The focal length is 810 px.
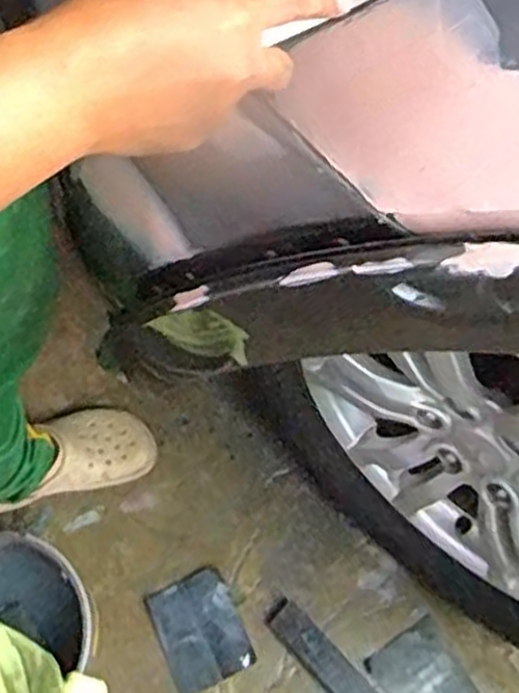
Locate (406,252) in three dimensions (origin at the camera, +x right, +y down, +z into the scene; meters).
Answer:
(0.083, -0.054, 0.457)

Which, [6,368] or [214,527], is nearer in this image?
[6,368]

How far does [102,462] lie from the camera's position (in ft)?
3.96

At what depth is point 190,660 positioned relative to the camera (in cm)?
119.0

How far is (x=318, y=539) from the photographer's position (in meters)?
1.27

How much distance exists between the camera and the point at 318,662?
1.19m

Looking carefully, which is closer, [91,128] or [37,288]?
[91,128]

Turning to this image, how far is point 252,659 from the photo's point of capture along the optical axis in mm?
1190

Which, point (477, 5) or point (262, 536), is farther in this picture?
point (262, 536)

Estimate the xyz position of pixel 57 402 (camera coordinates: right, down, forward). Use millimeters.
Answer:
(-317, 84, 1274)

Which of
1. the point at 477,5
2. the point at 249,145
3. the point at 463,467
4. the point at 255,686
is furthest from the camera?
the point at 255,686

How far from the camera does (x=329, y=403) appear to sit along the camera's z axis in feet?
3.65

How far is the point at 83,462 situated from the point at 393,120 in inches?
34.69

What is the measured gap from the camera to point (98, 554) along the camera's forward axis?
1.23m

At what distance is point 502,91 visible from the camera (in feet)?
1.32

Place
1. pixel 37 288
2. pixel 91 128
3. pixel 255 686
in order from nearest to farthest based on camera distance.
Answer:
pixel 91 128 < pixel 37 288 < pixel 255 686

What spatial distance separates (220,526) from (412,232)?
87.4cm

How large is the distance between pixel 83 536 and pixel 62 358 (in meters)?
0.29

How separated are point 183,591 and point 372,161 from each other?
0.90 m

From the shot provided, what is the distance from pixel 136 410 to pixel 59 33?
3.355 ft

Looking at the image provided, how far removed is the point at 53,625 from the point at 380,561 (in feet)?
1.68

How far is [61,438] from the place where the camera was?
47.20 inches

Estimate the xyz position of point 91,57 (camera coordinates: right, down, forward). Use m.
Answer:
(-0.071, -0.122, 0.327)
